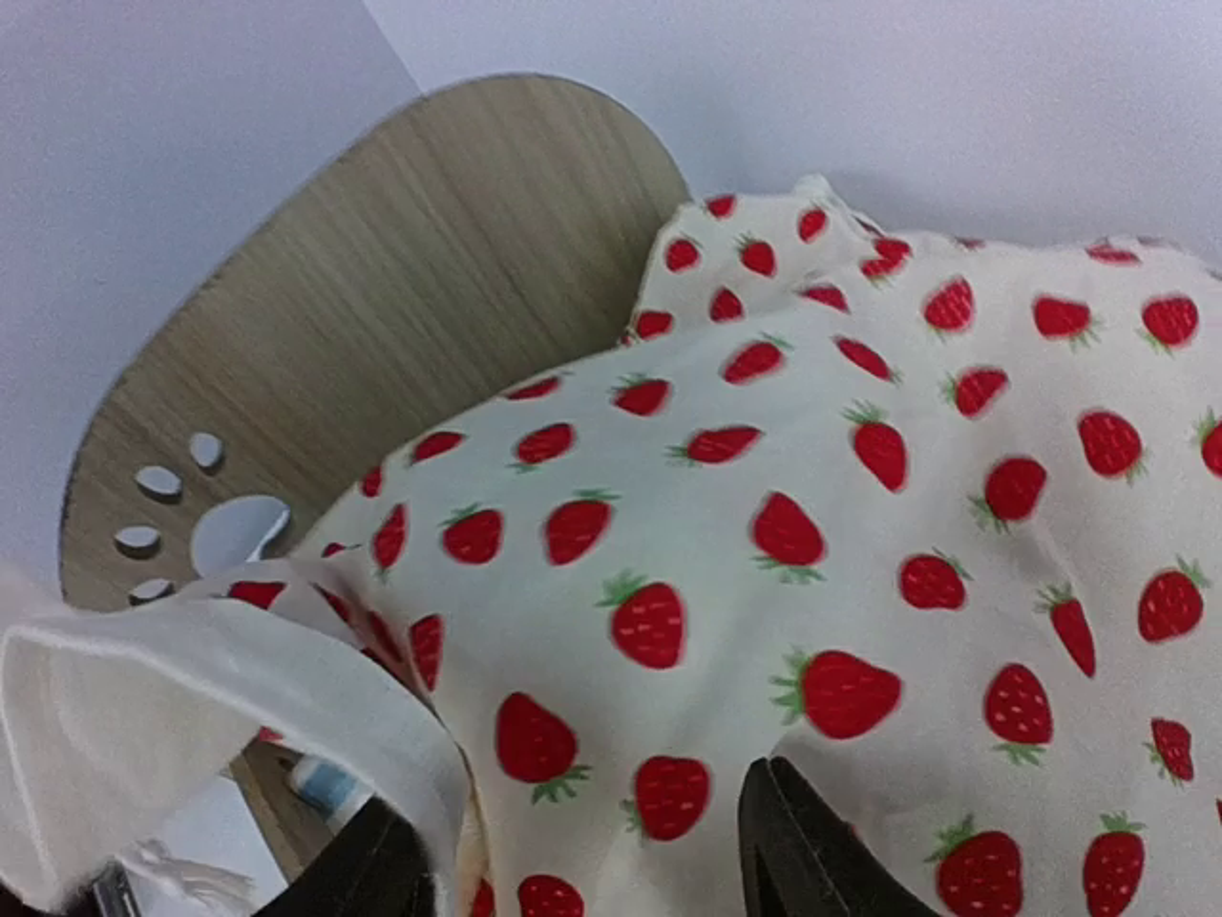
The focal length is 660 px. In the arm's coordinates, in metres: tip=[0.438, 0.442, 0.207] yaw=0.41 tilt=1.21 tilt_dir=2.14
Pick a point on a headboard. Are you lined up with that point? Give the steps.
Headboard: at (380, 287)
Going straight down, the gripper lands at: (622, 806)
Gap right in the picture: about -0.089 m
Gap up in the picture: about 0.190 m
Picture right, in the arm's axes = (cos(yaw), sin(yaw)) = (cos(0.41), sin(0.41)) = (0.917, 0.399)
Picture up, in the arm's axes = (-sin(yaw), cos(yaw)) = (-0.399, 0.917)
Move = gap right * picture right + gap up * picture up = -0.089 * (0.917, 0.399) + 0.190 * (-0.399, 0.917) = (-0.157, 0.139) m
Goal = tip + move = (0.438, 0.442) + (-0.157, 0.139) = (0.281, 0.581) m
Length of the move = sqrt((-0.157)^2 + 0.139^2) = 0.210 m
Lined up (within 0.02 m)? 0.210 >= 0.02, so no
